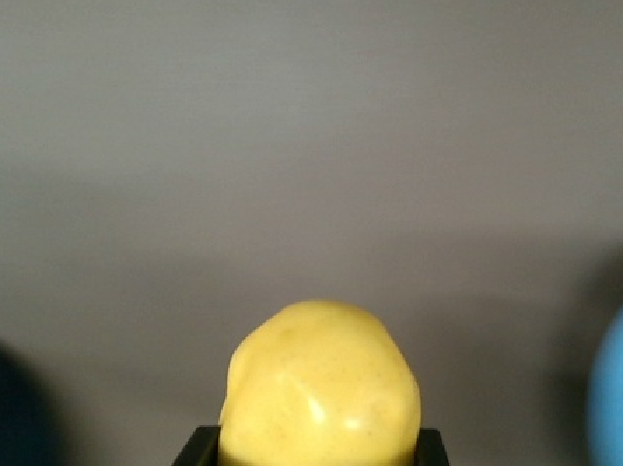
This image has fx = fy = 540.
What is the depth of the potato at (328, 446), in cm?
14.5
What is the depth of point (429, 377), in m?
0.294
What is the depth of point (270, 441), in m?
0.139
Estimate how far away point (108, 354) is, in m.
0.323
